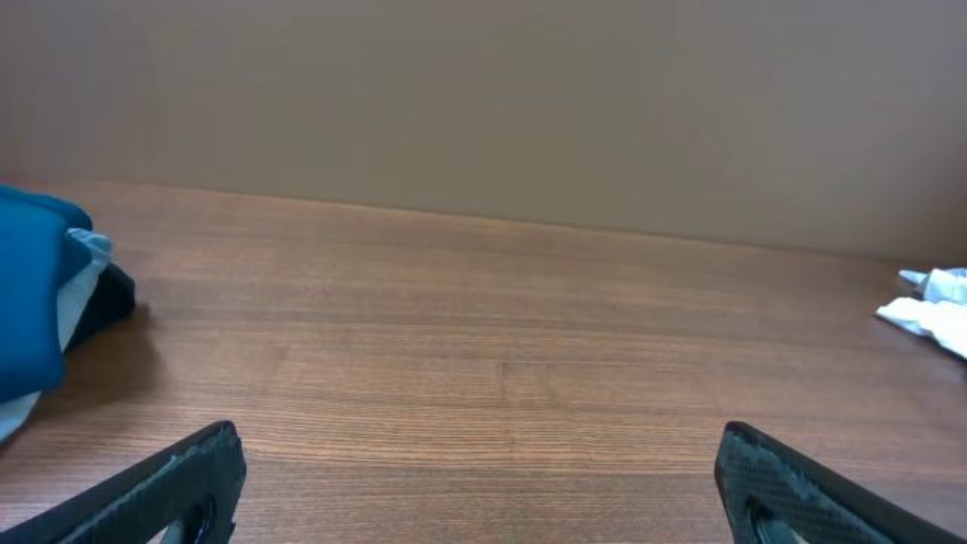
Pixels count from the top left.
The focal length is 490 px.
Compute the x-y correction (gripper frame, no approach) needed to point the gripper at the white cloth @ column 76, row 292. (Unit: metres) left by 0.247 metres, then down by 0.067 metres
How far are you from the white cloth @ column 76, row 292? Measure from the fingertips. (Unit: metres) 0.317 metres
